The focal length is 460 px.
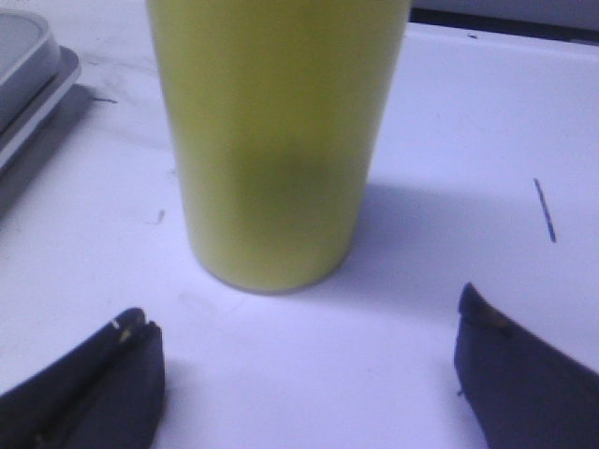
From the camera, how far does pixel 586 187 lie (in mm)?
211

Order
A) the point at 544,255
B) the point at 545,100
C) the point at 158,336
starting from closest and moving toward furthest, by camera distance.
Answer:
the point at 158,336, the point at 544,255, the point at 545,100

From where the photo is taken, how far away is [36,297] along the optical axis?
0.152 meters

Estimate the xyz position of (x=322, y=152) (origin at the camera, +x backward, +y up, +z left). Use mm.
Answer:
(-110, 15, -6)

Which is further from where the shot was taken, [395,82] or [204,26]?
[395,82]

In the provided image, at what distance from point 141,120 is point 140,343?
0.472 ft

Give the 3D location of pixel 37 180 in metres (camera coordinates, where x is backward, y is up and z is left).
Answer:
(-0.189, 0.014, 0.105)

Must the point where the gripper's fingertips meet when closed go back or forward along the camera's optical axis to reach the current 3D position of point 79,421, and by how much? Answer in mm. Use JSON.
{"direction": "back", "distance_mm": 36}

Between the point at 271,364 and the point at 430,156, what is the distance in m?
0.127

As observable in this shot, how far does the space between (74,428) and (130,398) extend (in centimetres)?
2.2

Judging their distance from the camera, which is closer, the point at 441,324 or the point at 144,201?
the point at 441,324

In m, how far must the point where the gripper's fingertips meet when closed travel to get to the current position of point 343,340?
0.036

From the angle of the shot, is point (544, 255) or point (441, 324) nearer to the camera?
point (441, 324)

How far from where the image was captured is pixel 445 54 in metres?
0.288

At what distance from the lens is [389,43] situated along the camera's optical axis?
97mm

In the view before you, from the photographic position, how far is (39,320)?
0.482 ft

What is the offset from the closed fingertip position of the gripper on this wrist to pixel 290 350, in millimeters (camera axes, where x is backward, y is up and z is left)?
(-29, -11, 5)

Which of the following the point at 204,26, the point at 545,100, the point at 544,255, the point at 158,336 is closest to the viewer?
the point at 204,26

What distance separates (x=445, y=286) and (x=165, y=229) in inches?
4.19

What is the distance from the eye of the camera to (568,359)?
3.35 inches

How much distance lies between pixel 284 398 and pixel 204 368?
0.026 metres

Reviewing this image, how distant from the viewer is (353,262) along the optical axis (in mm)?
172

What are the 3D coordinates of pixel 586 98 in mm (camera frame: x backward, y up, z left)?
(-265, 65, -165)

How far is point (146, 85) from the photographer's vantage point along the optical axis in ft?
0.795

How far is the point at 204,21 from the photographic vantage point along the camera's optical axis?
8.5cm

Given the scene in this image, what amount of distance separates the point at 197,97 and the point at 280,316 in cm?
8.1

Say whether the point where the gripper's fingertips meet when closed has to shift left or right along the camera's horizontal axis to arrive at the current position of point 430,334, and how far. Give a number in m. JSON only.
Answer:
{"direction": "right", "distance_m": 0.041}
